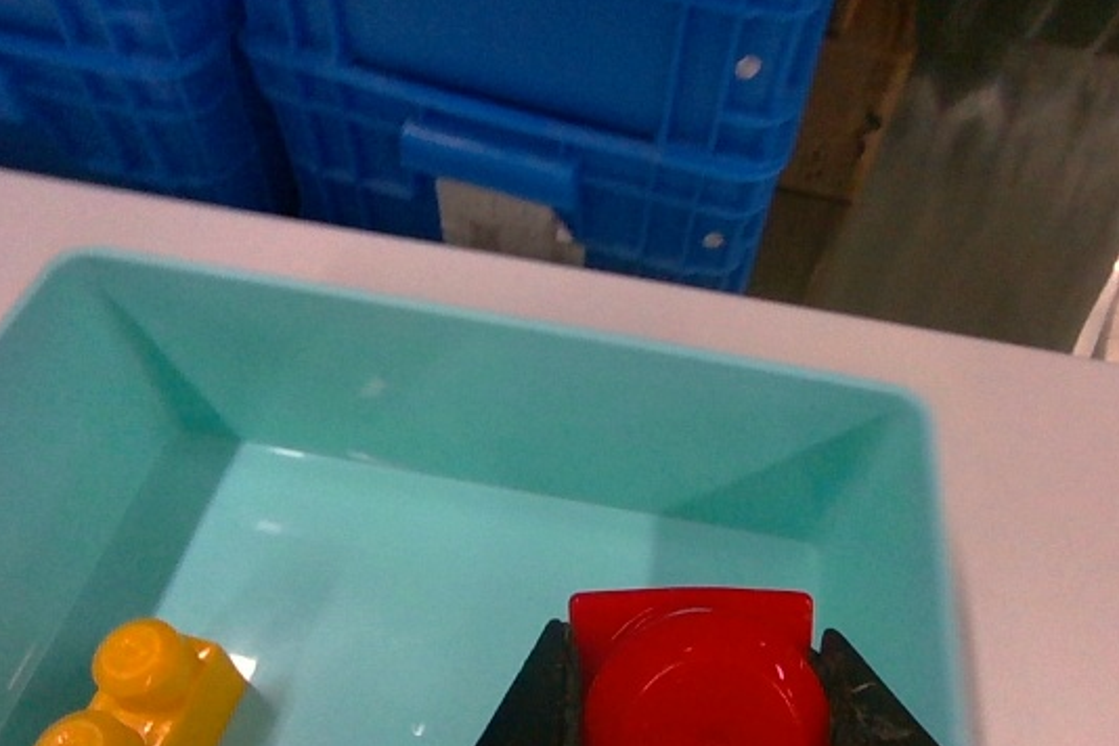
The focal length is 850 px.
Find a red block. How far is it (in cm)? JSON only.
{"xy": [700, 738], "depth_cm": 8.3}
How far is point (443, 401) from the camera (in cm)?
33.1
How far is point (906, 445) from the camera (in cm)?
29.1
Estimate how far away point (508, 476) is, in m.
0.365
